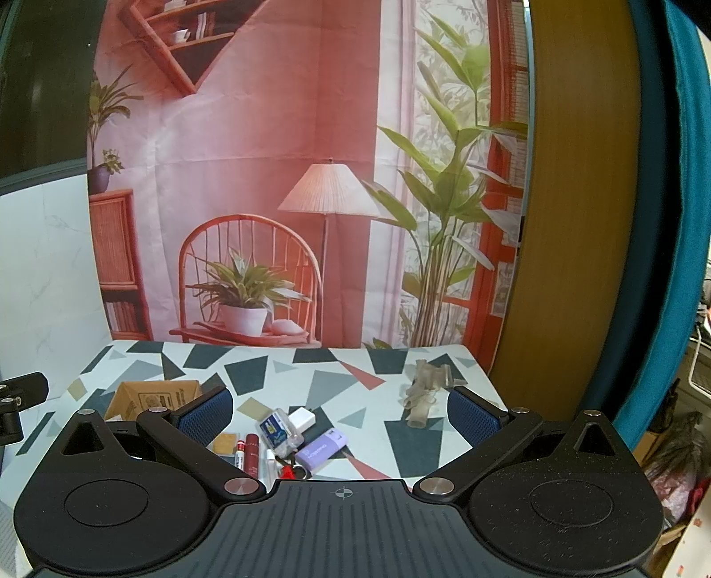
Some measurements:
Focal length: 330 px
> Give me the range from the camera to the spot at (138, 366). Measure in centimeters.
Around 71 centimeters.
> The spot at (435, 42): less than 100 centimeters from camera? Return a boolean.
true
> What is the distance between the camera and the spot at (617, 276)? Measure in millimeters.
549 millimeters or so.
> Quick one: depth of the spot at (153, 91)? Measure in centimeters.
About 65 centimeters.
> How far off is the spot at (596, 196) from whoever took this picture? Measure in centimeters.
Close to 56 centimeters.
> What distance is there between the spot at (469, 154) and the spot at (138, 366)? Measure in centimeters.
Roughly 97 centimeters in a straight line.
